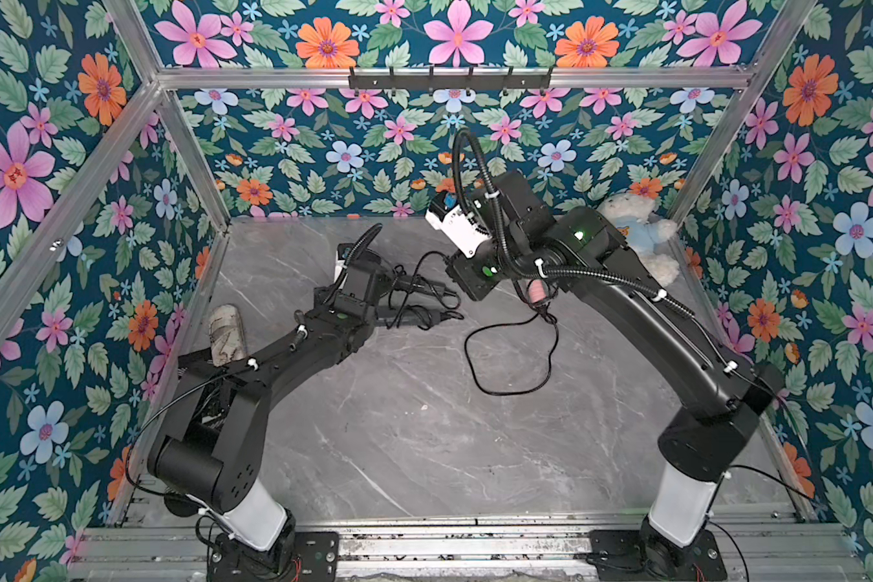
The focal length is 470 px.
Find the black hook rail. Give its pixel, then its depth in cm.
(392, 82), 93.4 cm
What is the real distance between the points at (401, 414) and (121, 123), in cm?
73.6
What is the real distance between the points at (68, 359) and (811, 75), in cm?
134.4
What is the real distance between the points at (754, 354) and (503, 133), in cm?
70.8
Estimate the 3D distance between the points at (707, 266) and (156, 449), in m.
1.173
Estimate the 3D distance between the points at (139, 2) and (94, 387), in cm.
68.7
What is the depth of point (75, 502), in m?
0.770
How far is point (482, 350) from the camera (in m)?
0.993
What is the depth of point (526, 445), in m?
0.871
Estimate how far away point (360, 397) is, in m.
0.930
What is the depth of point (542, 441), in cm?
87.5
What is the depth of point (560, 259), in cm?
48.3
